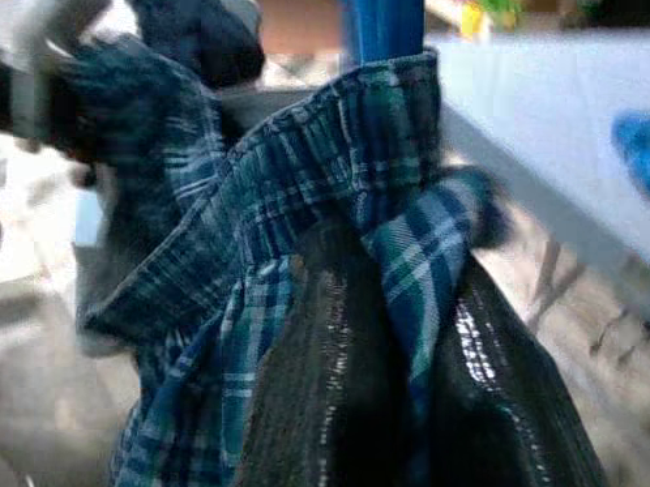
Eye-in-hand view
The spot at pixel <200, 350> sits 4.7 inches from the camera.
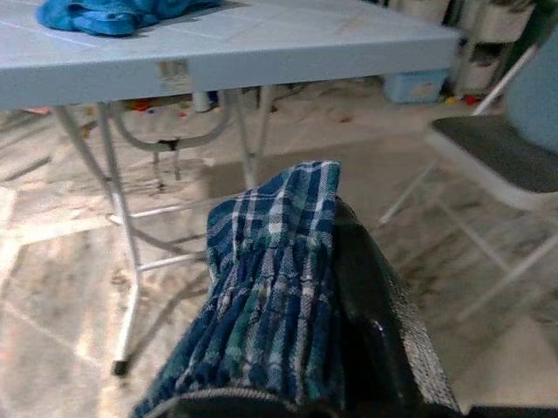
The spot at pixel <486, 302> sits 38.1 inches from the camera.
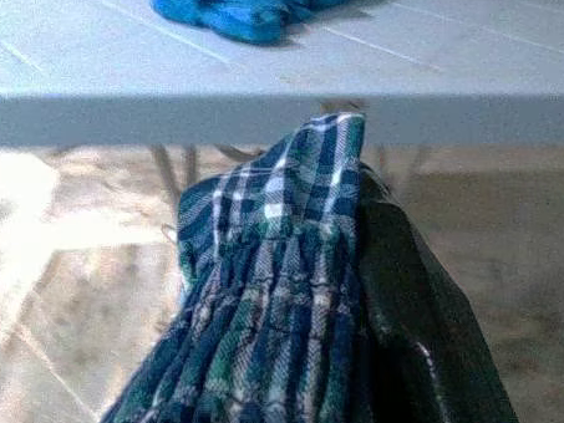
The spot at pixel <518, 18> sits 18.5 inches from the camera.
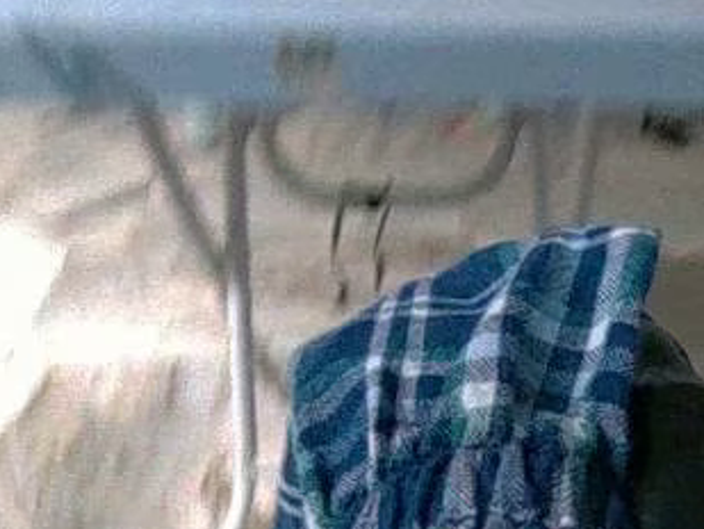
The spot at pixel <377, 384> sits 3.6 inches from the camera.
